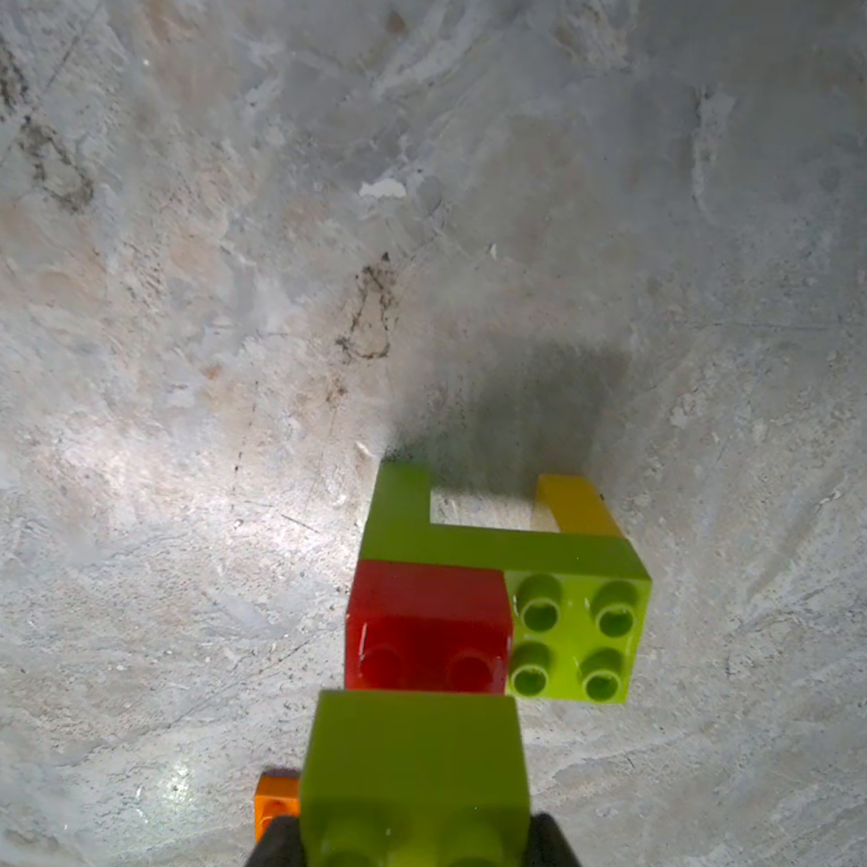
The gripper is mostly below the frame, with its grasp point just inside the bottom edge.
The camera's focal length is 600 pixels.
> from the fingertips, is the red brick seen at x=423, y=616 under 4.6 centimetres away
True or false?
true
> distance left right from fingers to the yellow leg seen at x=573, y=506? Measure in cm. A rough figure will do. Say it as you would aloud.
four centimetres right
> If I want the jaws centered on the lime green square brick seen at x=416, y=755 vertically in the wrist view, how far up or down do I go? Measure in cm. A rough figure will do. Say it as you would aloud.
two centimetres up
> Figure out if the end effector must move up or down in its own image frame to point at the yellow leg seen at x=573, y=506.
up
